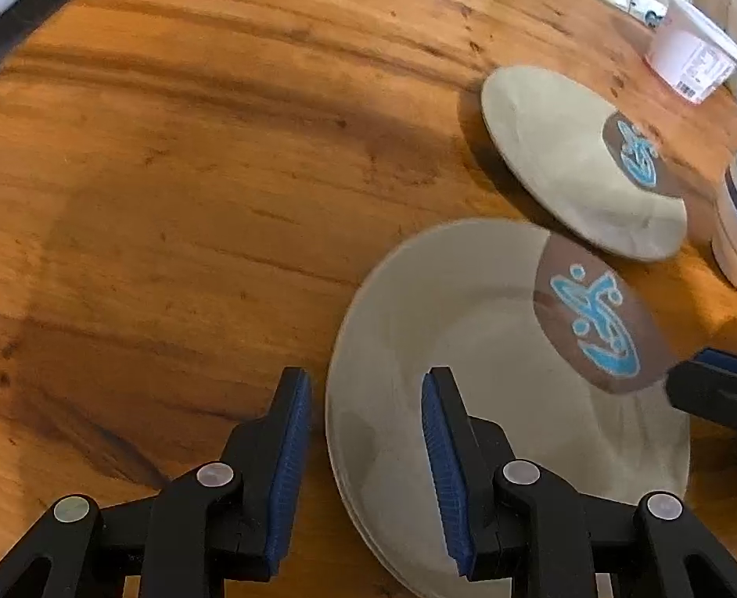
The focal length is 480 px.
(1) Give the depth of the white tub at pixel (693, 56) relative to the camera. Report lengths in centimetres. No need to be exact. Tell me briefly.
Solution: Looks like 37cm.
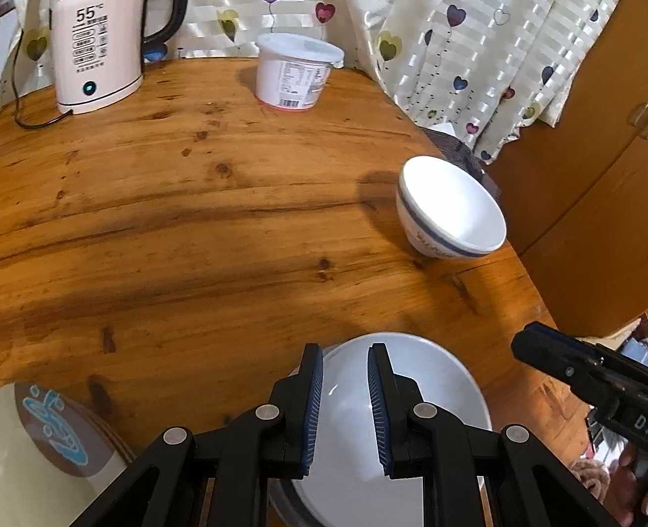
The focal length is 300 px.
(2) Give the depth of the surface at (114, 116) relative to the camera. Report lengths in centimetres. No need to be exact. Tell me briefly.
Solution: Looks like 29cm.
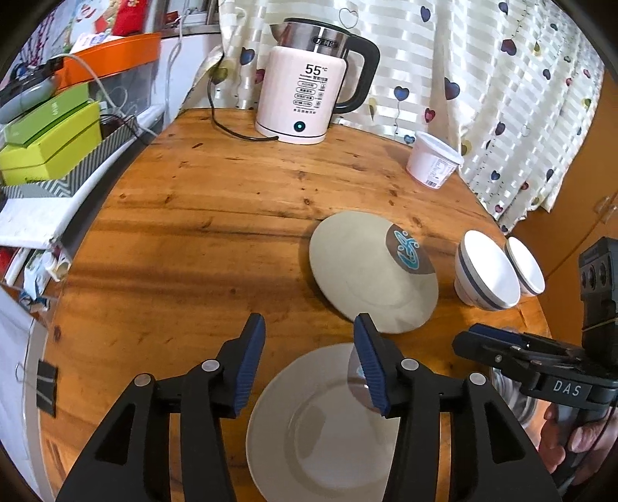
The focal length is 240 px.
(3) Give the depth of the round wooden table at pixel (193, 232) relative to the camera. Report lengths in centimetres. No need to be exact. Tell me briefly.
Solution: Looks like 23cm.
